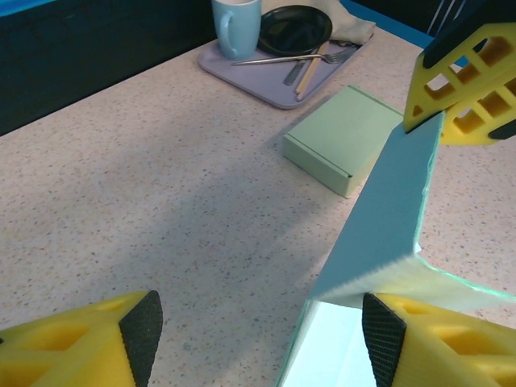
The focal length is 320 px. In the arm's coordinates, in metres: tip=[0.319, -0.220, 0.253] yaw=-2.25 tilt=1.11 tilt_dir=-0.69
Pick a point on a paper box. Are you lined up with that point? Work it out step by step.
Paper box: pixel (387, 210)
Where the gripper would land, going straight down: (255, 385)
Error right in the picture ≈ 0.042 m
Error up in the picture ≈ 0.032 m
Picture right, in the arm's axes = (cos(yaw), sin(yaw)) = (cos(-2.25), sin(-2.25)) = (-0.628, -0.778)
Picture up, in the arm's axes = (-sin(yaw), cos(yaw)) = (0.778, -0.628)
Move = error right × picture right + error up × picture up = 0.042 × (-0.628, -0.778) + 0.032 × (0.778, -0.628) = (-0.001, -0.053) m
Goal = tip + move = (0.319, -0.220) + (-0.001, -0.053) = (0.318, -0.273) m
Length of the move = √((-0.001)² + (-0.053)²) = 0.053 m
Lined up (within 0.02 m)? 0.053 ≥ 0.02, so no
